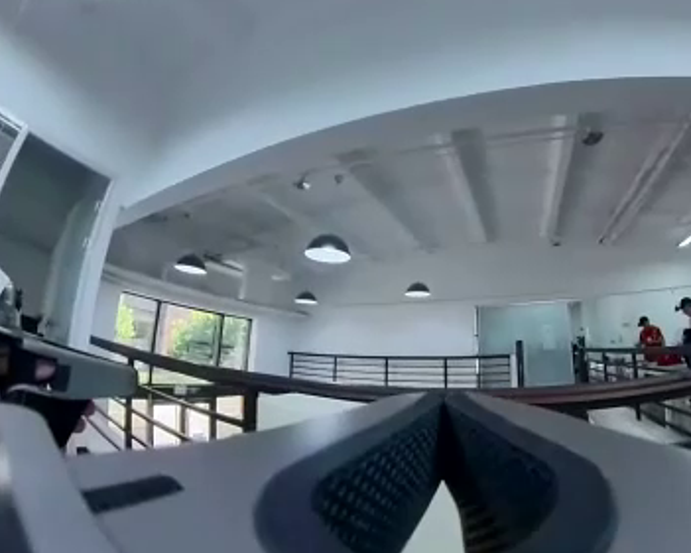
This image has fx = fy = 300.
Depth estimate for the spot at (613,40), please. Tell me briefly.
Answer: Somewhere near 0.77 metres.
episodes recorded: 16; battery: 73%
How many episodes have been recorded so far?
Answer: 16 episodes have been recorded so far.
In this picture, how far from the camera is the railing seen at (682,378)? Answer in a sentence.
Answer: It's roughly 0.51 metres from the lens.
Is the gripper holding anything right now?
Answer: No, nothing can be seen held between the gripper's fingers.
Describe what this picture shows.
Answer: A gripper with dark textured fingers is in front of a bright white room with dark railings, dome-shaped hanging lamps, a large window and people off to the right.
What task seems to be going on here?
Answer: No clear task visible
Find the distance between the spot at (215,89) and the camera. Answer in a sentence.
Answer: The depth is 2.54 metres.
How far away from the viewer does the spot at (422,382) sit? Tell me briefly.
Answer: Maybe 7.26 metres.
